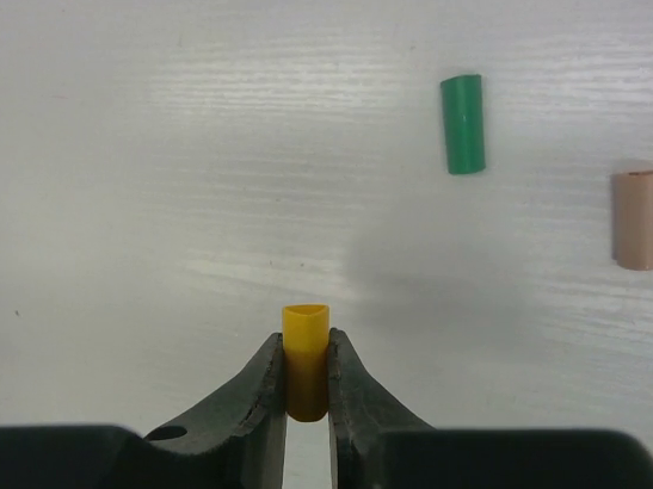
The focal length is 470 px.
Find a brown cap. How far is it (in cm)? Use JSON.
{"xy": [638, 190], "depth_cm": 14.3}
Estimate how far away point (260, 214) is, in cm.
18.7
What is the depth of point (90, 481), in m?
0.032
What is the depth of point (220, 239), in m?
0.196
